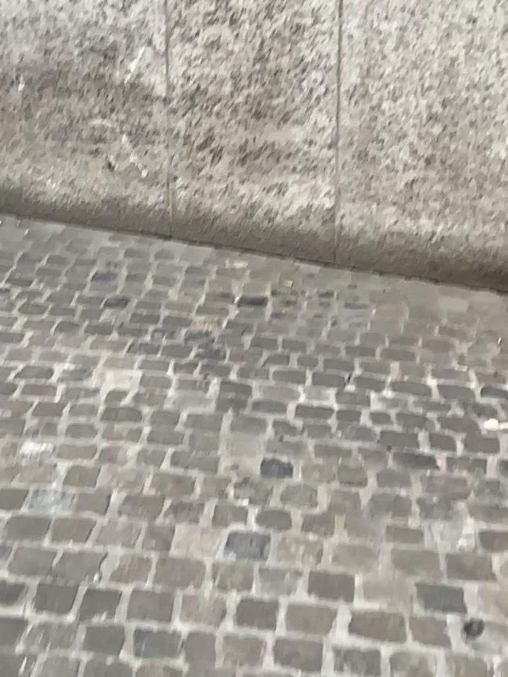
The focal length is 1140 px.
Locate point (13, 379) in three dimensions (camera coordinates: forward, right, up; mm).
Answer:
(3105, -657, -115)

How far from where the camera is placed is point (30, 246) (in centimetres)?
402

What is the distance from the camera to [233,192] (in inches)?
160

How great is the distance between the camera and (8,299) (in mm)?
3585

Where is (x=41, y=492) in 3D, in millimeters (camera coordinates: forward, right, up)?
(2612, -487, -351)

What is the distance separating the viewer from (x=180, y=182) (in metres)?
4.11

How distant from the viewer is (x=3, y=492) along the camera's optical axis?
8.55ft

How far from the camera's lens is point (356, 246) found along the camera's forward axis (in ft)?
13.1

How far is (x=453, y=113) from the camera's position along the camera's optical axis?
374cm

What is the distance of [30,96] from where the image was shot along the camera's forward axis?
418 cm

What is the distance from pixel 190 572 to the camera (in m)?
2.38
